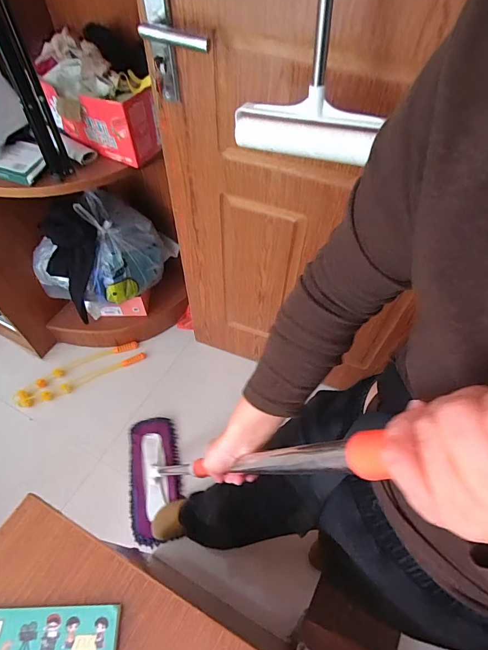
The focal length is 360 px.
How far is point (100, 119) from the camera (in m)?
0.83
